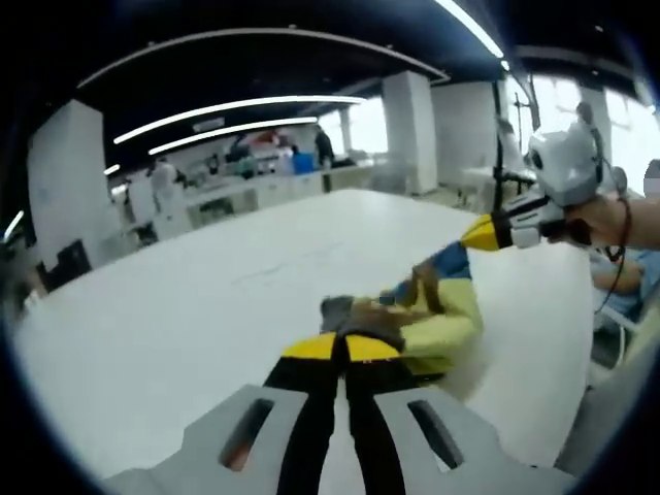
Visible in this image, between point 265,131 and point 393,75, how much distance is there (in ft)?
11.46

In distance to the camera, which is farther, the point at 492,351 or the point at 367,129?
the point at 367,129

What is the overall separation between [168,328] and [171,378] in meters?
0.13

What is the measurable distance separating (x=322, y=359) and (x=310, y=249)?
1.533ft

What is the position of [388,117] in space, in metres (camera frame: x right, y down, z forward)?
(1.057, -2.713, 4.018)

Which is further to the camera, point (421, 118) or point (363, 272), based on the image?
point (421, 118)

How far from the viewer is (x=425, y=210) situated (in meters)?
0.75

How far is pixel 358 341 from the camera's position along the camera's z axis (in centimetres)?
10.2

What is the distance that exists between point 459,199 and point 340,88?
3.85m

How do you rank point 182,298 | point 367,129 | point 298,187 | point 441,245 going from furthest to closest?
point 367,129, point 298,187, point 441,245, point 182,298

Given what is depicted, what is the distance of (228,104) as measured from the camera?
3.51m

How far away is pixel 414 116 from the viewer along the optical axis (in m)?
3.46

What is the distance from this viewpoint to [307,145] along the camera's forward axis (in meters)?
5.42

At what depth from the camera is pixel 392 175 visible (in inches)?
111.74

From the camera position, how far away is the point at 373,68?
3310mm

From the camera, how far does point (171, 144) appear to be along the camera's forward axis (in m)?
4.01

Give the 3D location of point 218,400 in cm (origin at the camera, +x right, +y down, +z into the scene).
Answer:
(-14.1, 18.2, 18.1)

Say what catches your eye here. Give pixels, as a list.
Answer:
- white table (155,330)
